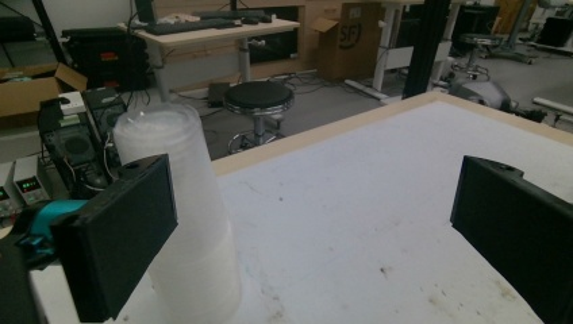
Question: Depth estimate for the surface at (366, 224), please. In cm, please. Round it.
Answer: roughly 36 centimetres

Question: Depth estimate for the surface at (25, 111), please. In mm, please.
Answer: roughly 1836 millimetres

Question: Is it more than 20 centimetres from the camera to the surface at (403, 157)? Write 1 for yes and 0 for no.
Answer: 1

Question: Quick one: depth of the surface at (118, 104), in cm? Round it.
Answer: roughly 143 centimetres

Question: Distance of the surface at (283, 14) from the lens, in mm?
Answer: roughly 2569 millimetres

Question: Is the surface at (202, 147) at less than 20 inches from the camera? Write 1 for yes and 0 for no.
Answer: 1

